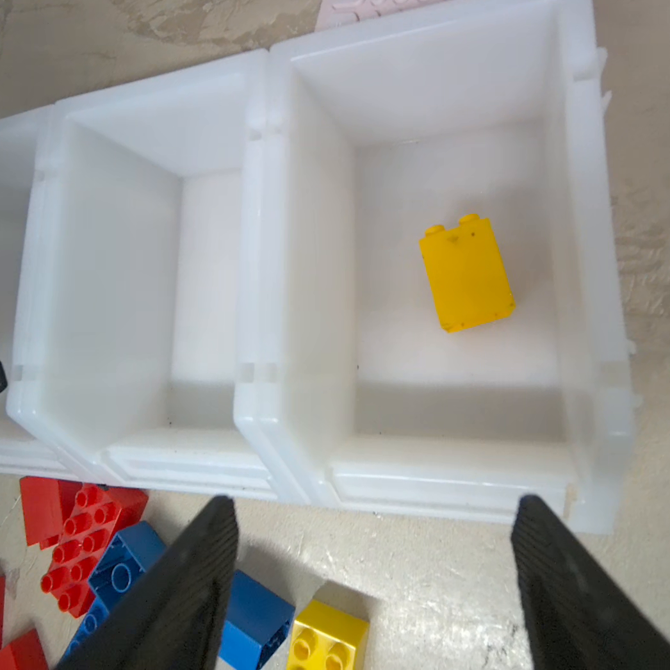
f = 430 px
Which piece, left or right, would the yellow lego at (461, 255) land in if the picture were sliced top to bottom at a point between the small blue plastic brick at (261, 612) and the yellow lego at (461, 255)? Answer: right
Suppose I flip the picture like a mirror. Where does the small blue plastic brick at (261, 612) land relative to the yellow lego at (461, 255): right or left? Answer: right
